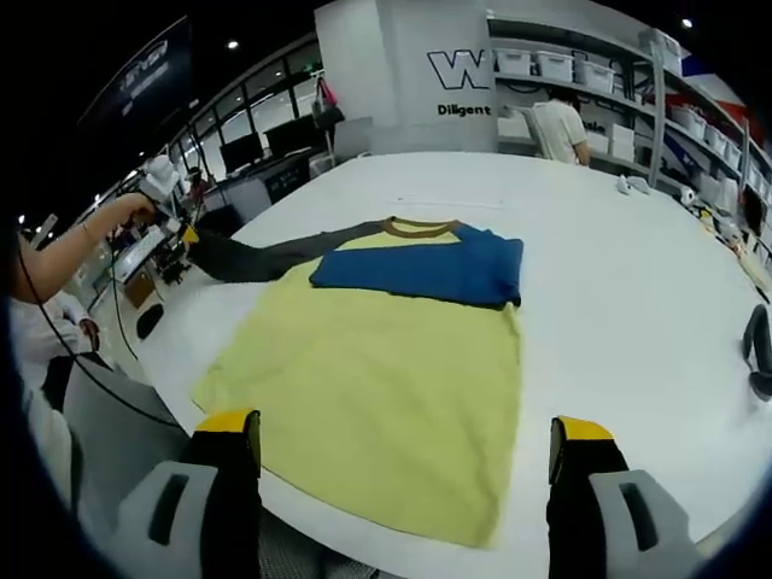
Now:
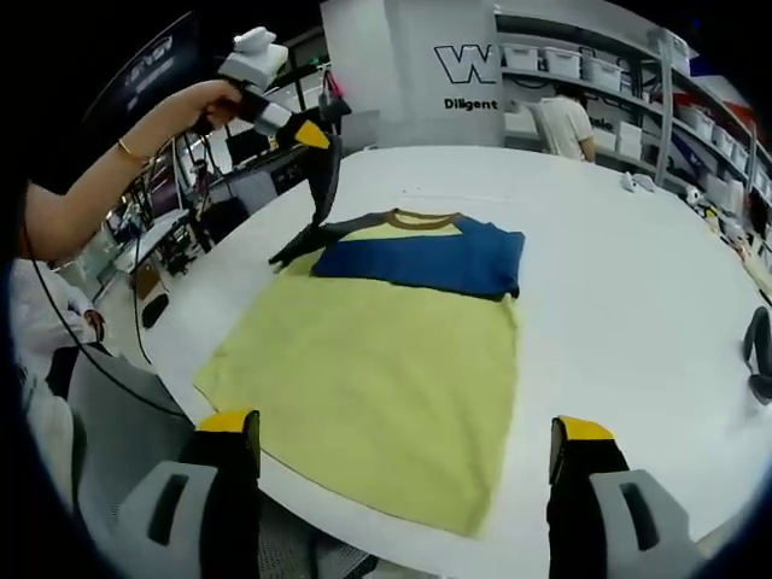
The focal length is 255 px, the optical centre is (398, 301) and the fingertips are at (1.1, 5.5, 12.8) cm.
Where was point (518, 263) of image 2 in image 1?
[518, 271]
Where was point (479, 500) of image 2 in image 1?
[487, 510]
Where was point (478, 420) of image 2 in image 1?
[483, 429]
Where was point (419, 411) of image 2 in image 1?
[420, 422]
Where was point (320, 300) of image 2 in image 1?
[318, 311]
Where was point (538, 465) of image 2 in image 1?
[539, 467]
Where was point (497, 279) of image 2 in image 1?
[497, 287]
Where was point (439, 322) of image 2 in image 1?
[440, 332]
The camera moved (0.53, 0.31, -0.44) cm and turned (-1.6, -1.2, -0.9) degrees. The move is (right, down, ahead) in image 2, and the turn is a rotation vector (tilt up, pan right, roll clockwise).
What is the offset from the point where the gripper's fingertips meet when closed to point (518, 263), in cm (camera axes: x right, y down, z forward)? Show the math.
Match in image 1: (518, 271)
Lens distortion: small
Corrected for the turn = (518, 271) rotated by (1.6, 1.2, 0.9) degrees = (526, 265)
Disparity in x = 526 - 518 = 8 px, too small to triangulate
Estimated depth ≈ 30.2 cm
Right of the camera ≈ 15.4 cm
Down from the camera ≈ -4.9 cm
Offset = (right, down, depth) - fingertips = (15.4, -4.9, 30.2) - (1.1, 5.5, 12.8) = (14.3, -10.4, 17.4) cm
If I closed now, would that point be between the fingertips? no
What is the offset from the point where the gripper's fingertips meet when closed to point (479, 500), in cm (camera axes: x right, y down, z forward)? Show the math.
Match in image 1: (487, 510)
Lens distortion: too large to triangulate
Estimated depth ≈ 13.9 cm
Right of the camera ≈ 6.0 cm
Down from the camera ≈ 14.7 cm
Offset = (right, down, depth) - fingertips = (6.0, 14.7, 13.9) - (1.1, 5.5, 12.8) = (4.9, 9.2, 1.1) cm
If I closed now, would that point be between the fingertips? no
